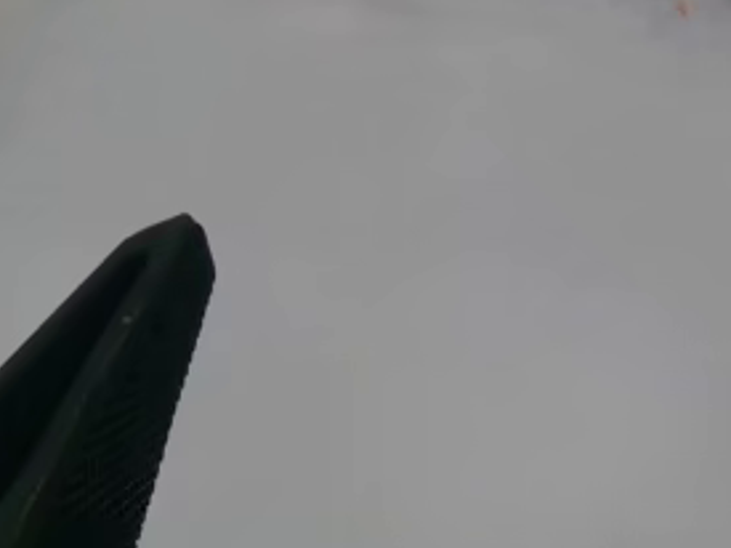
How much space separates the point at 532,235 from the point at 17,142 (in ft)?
0.718

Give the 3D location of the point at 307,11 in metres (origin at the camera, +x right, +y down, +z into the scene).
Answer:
(-0.029, -0.139, 0.469)

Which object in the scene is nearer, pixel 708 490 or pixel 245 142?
pixel 708 490

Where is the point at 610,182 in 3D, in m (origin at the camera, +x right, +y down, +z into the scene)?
(0.107, -0.040, 0.366)

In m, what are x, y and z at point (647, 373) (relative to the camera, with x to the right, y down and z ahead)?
(0.098, 0.035, 0.289)

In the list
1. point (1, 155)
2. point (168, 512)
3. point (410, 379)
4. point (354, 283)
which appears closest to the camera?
point (168, 512)

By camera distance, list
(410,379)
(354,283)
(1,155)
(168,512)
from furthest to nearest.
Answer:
(1,155) → (354,283) → (410,379) → (168,512)

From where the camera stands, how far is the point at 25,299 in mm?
317

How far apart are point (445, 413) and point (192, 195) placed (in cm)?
14.5

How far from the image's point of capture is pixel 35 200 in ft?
1.165

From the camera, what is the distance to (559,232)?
342mm

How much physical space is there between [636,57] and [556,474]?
266 mm

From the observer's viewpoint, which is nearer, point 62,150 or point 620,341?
point 620,341

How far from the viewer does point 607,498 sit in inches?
10.02

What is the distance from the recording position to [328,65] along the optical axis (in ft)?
1.415

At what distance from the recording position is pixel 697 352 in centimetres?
29.5

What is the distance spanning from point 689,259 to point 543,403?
3.87 inches

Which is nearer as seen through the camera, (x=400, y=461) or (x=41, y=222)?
(x=400, y=461)

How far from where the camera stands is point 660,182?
366 mm

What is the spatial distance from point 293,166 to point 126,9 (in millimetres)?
160

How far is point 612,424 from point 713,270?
0.092 metres

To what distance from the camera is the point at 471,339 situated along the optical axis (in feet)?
0.988

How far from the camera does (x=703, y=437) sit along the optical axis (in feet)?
0.882
